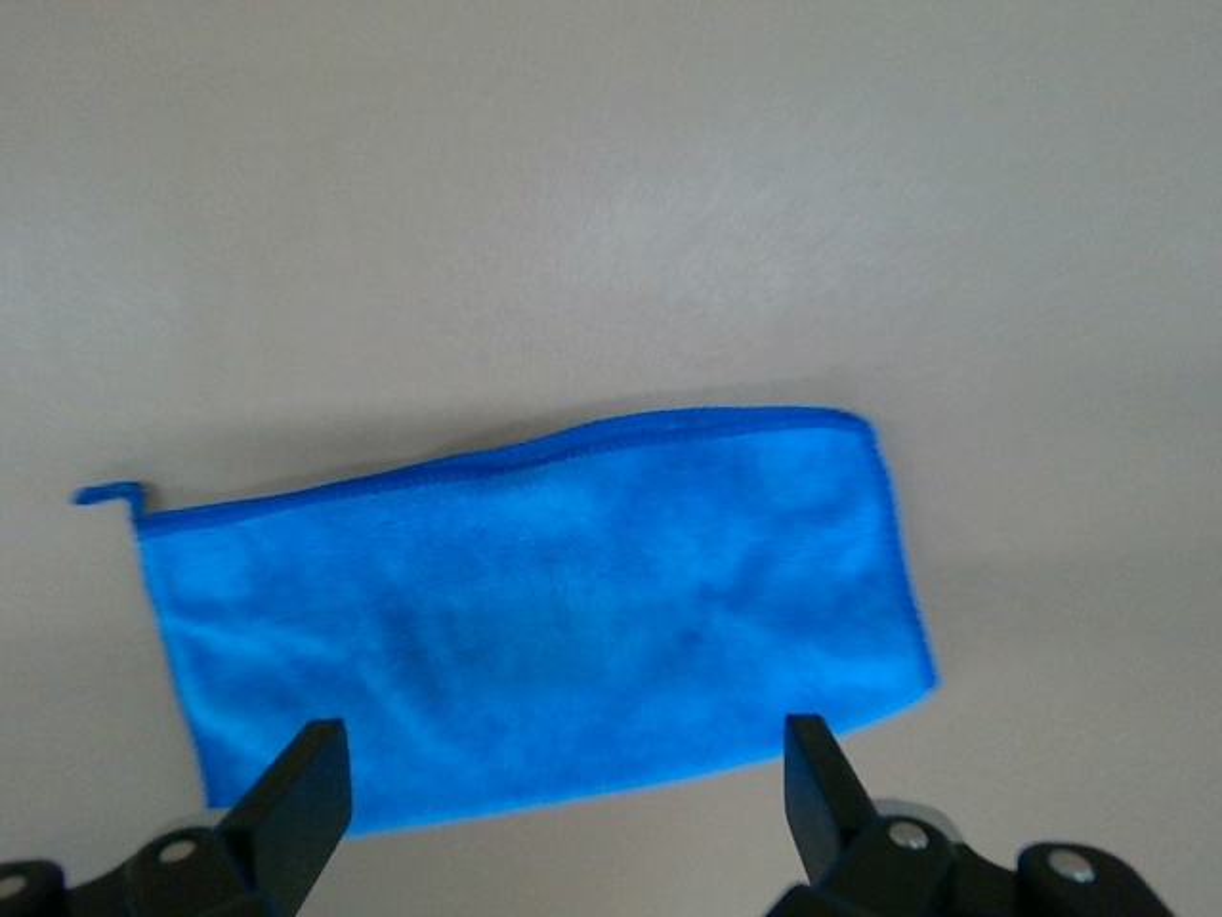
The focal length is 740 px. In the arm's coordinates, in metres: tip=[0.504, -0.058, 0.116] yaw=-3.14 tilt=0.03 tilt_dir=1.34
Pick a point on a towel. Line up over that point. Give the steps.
Towel: pixel (535, 621)
Where the gripper would land: (585, 577)
Gap right in the image ≈ -0.019 m
Gap up in the image ≈ -0.017 m
Image right, in the arm's axes = (cos(yaw), sin(yaw)) = (cos(-3.14), sin(-3.14)) = (-1.000, -0.002)
Image up, in the arm's axes = (-sin(yaw), cos(yaw)) = (0.002, -1.000)
Move = gap right * image right + gap up * image up = -0.019 * (-1.000, -0.002) + (-0.017) * (0.002, -1.000) = (0.019, 0.017) m
New position = tip + move = (0.504, -0.058) + (0.019, 0.017) = (0.523, -0.041) m
Length of the move = sqrt(0.019^2 + 0.017^2) = 0.025 m
Lined up to begin with (within 0.02 m)? 0.025 >= 0.02, so no
